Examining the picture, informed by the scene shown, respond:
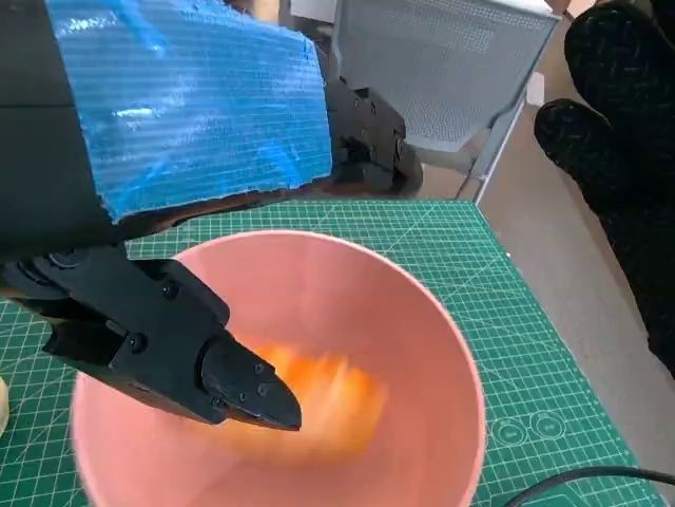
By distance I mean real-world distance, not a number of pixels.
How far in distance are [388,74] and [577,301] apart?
1.117 m

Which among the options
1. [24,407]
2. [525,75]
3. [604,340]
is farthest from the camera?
[604,340]

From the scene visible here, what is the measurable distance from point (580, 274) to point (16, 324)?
1.791 m

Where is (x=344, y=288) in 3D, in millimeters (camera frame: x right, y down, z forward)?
(6, 23, 290)

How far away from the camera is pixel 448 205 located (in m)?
0.495

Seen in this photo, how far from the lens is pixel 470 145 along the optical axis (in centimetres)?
108.4

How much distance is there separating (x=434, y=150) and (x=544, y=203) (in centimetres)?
108.7

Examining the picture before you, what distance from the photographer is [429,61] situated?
36.63 inches

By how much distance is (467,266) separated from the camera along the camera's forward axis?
426 mm

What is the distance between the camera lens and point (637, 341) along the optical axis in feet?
4.688

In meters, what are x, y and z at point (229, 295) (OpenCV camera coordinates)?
(-0.070, 0.025, 0.270)

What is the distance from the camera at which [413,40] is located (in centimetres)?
89.9

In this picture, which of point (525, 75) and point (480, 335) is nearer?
point (480, 335)

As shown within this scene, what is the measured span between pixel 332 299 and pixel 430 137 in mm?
887

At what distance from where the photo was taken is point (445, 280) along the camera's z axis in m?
0.407

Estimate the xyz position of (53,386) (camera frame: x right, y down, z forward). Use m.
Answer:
(-0.188, 0.086, 0.272)

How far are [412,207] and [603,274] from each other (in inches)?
60.48

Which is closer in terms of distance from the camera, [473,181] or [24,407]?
[24,407]

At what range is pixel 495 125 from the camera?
3.342 ft

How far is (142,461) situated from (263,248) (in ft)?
0.441

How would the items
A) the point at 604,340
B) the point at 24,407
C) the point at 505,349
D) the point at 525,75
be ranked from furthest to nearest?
1. the point at 604,340
2. the point at 525,75
3. the point at 505,349
4. the point at 24,407

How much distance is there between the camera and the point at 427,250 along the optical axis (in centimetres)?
43.3

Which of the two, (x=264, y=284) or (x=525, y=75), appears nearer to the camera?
(x=264, y=284)
